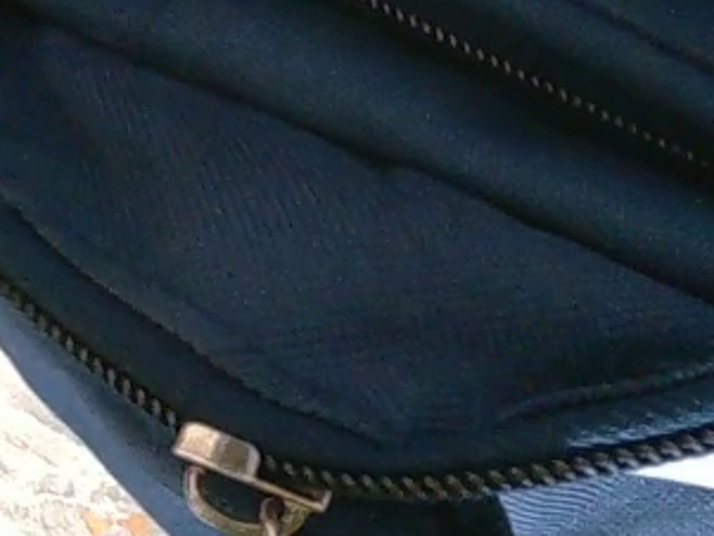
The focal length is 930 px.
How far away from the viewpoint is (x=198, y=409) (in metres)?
0.090

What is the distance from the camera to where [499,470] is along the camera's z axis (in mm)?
89

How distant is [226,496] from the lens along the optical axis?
92mm

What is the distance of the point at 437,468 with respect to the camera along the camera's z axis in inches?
3.51

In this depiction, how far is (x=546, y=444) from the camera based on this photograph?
3.51 inches

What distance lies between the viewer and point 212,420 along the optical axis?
0.292 feet

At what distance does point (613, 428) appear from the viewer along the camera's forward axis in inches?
3.50
